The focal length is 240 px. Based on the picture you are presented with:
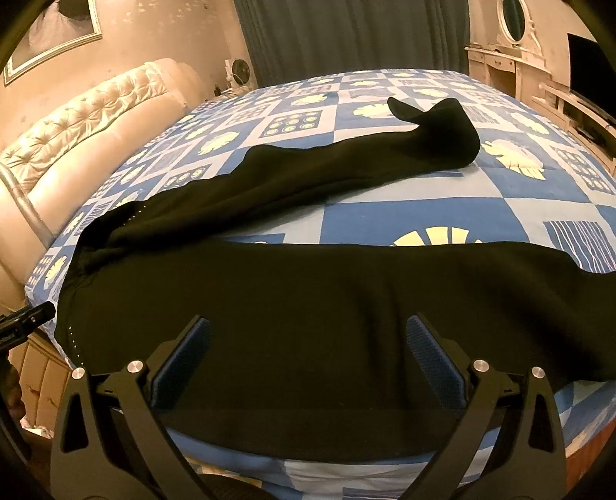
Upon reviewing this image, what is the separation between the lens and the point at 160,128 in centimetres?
111.5

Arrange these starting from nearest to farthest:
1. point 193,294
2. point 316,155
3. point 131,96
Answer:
1. point 193,294
2. point 316,155
3. point 131,96

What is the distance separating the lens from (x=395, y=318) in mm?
151

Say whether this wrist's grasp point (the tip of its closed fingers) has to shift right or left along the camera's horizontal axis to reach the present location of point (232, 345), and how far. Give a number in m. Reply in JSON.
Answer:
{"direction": "left", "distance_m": 0.059}

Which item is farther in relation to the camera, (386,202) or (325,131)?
(325,131)

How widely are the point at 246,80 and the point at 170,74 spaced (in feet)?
4.21

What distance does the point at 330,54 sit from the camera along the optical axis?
2.06m

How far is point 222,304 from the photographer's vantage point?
0.19 m

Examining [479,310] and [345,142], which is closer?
[479,310]

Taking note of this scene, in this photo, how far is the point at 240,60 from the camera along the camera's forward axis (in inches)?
79.33

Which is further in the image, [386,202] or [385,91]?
[385,91]

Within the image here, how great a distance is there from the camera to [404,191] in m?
0.25

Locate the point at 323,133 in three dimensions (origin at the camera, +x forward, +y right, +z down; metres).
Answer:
(0.431, 0.031, -0.226)

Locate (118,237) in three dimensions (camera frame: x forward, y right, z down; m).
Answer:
(0.299, -0.311, -0.018)

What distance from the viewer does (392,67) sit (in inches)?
80.18

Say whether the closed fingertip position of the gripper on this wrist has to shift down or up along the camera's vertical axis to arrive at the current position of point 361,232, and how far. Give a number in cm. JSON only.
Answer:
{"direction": "up", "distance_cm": 5.1}

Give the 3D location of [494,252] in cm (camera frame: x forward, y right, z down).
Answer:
(15.9, 16.2, 0.4)

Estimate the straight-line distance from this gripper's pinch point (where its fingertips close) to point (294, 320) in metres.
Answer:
0.04

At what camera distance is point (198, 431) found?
0.10m

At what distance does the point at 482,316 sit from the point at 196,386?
21.4 cm

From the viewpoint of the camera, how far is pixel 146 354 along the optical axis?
169mm

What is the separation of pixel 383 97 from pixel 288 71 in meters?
2.45

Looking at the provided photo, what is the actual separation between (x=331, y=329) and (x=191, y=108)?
1810 mm

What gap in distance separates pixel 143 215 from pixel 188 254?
20.5 centimetres

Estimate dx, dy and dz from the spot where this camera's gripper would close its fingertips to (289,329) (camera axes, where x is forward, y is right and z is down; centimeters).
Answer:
(3.6, -1.4, 2.2)

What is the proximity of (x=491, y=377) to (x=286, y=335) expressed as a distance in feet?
0.44

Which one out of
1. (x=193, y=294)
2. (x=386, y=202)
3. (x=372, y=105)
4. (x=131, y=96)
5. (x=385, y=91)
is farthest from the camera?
(x=131, y=96)
